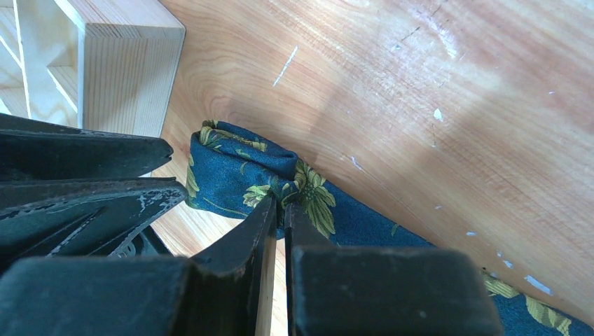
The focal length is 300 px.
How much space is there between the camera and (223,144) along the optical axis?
0.148 m

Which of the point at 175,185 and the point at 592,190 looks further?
the point at 175,185

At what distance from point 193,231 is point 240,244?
6.64 inches

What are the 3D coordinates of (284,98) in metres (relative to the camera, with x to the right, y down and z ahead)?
(-0.005, -0.033, 0.148)

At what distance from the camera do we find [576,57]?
0.084 metres

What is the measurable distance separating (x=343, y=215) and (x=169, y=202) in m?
0.084

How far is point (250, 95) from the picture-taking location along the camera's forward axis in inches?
6.31

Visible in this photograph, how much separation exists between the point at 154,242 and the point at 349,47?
0.873ft

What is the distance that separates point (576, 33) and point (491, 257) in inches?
3.06

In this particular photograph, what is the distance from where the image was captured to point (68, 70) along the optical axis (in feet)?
0.708

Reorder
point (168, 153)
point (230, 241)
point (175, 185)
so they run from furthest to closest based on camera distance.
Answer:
point (168, 153) → point (175, 185) → point (230, 241)

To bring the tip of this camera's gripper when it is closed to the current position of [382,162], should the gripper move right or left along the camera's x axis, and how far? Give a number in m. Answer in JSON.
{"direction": "right", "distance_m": 0.044}

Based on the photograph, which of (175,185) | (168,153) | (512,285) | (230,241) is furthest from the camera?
(168,153)

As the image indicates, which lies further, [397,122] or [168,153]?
[168,153]

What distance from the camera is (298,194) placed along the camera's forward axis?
140 millimetres

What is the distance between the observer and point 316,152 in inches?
5.73

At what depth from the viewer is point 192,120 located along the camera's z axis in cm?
19.7

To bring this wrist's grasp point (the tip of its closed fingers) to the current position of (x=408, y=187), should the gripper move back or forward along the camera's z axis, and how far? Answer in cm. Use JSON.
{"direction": "back", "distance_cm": 2.6}

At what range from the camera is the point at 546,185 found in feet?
0.316

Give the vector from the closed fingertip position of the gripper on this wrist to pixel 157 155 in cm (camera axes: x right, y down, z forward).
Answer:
(-7.0, -2.4, 1.6)

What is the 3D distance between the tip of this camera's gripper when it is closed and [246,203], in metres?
0.018

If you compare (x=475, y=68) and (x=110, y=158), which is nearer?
(x=475, y=68)

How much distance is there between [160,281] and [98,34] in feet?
0.502

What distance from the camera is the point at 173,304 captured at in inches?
1.22

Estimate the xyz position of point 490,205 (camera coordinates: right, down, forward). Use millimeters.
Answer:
(71, 14, 108)

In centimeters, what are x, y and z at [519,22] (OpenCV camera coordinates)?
(6.7, -4.3, 8.8)

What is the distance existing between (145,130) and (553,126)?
0.218m
